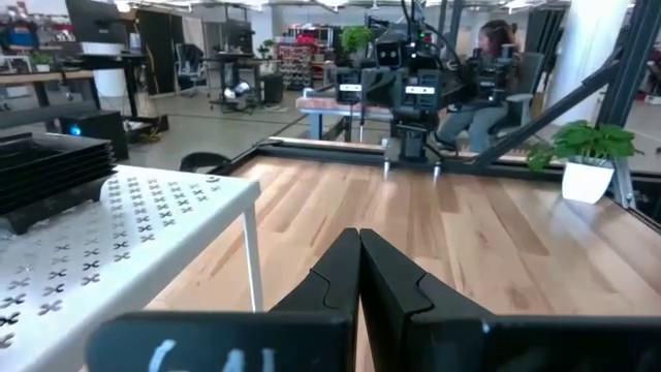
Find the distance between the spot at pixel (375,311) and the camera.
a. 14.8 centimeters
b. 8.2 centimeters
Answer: b. 8.2 centimeters
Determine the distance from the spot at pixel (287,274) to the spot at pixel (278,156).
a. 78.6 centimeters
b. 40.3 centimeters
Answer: b. 40.3 centimeters
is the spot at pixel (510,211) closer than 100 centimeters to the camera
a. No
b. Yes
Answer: b. Yes
